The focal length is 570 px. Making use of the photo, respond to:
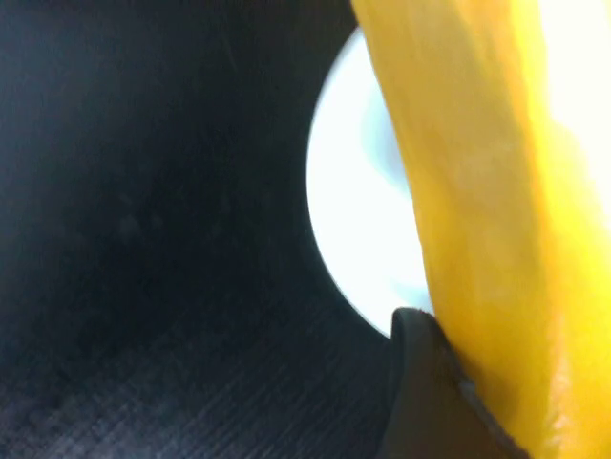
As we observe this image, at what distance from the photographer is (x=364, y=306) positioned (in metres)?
0.319

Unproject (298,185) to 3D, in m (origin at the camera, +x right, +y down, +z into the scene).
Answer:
(-0.002, -0.028, 0.311)

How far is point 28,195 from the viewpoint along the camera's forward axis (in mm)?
328

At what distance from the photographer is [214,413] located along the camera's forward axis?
13.17 inches

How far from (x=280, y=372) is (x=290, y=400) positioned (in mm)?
17

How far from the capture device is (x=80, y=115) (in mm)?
318

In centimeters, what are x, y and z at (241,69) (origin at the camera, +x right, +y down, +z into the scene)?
(-3.2, -8.9, 30.6)

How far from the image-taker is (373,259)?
0.314 metres

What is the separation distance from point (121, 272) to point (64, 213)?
46 mm

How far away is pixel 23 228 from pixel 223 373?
14.1 cm

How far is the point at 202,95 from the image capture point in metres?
0.313

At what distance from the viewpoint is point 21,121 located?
0.322 meters

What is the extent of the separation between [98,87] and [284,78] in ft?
0.332

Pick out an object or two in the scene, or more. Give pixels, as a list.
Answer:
- banana (477, 191)

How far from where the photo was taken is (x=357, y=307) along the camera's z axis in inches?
12.57
